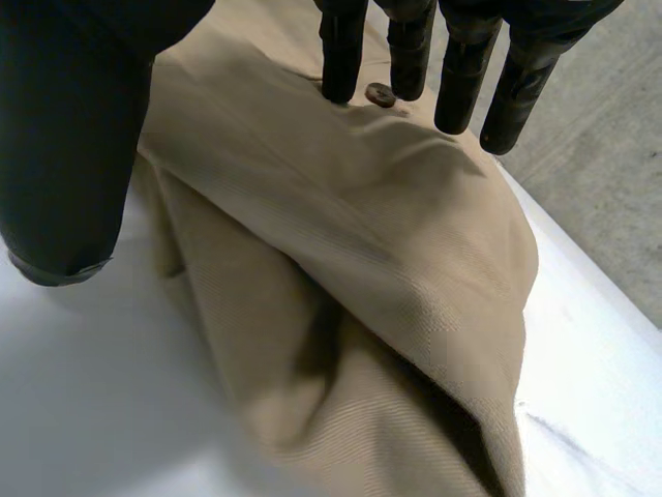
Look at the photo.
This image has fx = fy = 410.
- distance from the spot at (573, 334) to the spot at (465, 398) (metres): 0.277
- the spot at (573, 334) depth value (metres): 0.309
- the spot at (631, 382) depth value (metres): 0.318
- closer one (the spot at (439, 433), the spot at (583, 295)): spot at (439, 433)
